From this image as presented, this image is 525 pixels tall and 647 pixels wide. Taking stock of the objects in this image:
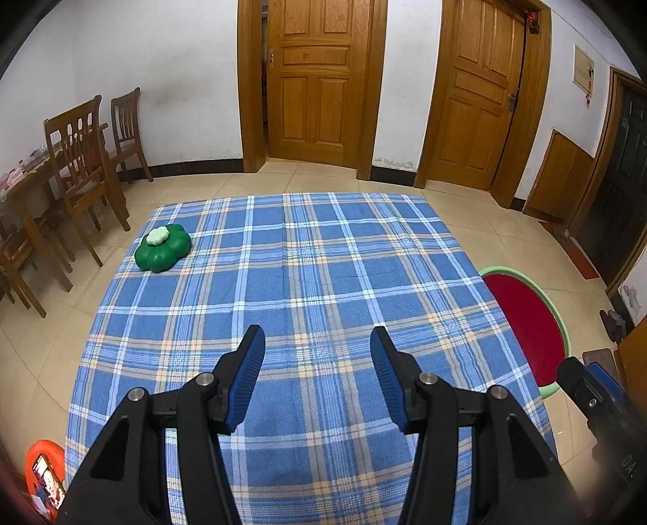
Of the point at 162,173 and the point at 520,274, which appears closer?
the point at 520,274

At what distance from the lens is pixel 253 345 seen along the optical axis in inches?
3.99

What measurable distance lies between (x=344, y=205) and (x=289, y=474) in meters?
0.41

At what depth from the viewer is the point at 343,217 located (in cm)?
40.7

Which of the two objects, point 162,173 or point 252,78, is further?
point 162,173

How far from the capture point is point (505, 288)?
375mm

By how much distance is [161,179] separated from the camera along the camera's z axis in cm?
184.7

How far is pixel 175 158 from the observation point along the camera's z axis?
1753 mm

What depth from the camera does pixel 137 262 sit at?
11.63 inches

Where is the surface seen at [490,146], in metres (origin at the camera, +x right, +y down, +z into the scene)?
(1.494, -1.059, 1.613)

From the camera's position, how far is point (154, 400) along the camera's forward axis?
0.208 feet

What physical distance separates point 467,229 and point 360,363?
1.54 metres

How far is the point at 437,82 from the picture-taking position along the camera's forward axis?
1181mm

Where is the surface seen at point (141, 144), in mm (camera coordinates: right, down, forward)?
(-1629, -1121, 1620)

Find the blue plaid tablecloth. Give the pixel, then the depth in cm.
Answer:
(307, 283), 30.1 cm

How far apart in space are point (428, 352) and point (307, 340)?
0.13 metres

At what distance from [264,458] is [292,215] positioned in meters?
0.35

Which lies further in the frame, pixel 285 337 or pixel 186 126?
pixel 186 126
